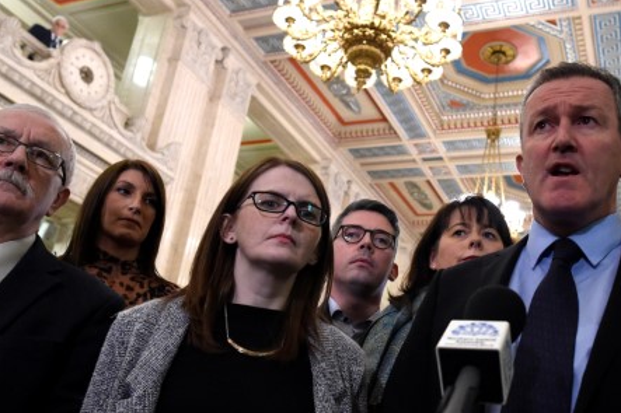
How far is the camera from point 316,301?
66.9 inches

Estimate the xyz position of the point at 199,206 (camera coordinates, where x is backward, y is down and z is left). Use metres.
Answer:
(-8.14, 0.02, 1.35)

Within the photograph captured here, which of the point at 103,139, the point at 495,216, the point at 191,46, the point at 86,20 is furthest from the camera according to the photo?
the point at 86,20

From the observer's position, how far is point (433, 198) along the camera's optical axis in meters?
13.0

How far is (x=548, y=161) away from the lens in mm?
1230

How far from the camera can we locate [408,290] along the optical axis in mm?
2304

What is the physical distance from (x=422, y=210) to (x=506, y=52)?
5.51 m

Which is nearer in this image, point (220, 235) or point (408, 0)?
point (220, 235)

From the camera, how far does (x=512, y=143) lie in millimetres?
10390

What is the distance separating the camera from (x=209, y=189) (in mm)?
8336

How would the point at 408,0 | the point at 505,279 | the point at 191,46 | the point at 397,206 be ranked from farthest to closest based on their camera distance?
the point at 397,206 > the point at 191,46 > the point at 408,0 > the point at 505,279

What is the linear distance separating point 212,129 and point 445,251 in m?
6.39

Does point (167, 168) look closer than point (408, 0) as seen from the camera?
No

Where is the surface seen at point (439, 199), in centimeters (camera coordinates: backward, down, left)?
(-1298, -14, -272)

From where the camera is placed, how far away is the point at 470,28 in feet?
26.4

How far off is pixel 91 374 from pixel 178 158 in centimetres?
628

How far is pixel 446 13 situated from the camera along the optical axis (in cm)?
568

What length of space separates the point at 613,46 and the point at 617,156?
298 inches

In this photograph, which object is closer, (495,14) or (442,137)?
(495,14)

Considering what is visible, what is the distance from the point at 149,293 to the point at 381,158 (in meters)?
9.51

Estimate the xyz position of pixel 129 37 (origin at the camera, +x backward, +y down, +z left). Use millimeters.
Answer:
(-10040, -2499, 2632)

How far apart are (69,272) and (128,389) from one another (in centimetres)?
51

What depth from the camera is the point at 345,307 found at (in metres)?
2.73
